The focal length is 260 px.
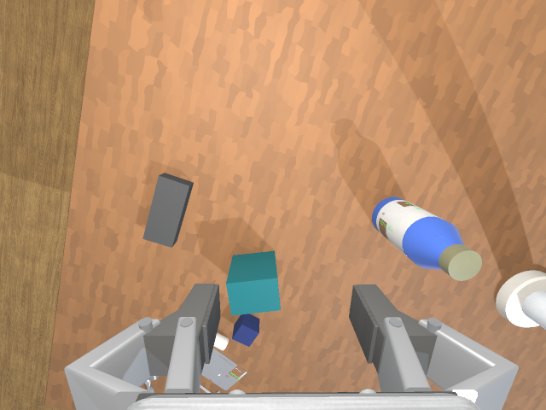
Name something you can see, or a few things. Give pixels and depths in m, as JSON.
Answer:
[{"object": "bottle", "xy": [426, 238], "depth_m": 0.254}, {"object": "card", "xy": [223, 371], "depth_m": 0.424}, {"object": "block", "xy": [253, 284], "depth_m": 0.301}]

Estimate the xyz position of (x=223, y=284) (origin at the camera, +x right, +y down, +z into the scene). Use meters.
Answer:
(-0.072, 0.117, 0.380)

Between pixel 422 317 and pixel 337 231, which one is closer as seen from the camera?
pixel 337 231

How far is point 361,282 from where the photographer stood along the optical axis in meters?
0.388

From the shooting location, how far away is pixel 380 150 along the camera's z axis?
0.333m

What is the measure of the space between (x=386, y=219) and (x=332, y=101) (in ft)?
0.521

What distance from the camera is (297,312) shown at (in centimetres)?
39.8

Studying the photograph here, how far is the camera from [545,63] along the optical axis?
311 mm

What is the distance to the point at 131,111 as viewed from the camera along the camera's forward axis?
309 millimetres

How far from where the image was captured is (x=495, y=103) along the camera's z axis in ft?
1.058

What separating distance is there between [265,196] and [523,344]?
50.2 centimetres

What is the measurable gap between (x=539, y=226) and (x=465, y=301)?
0.487 ft

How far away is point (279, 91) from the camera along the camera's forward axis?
12.18 inches

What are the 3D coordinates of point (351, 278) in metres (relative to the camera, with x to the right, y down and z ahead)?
(0.116, 0.109, 0.385)

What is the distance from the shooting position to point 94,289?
374mm

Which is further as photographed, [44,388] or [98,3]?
[44,388]

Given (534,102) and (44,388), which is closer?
(534,102)

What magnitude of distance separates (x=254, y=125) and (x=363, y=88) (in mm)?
139
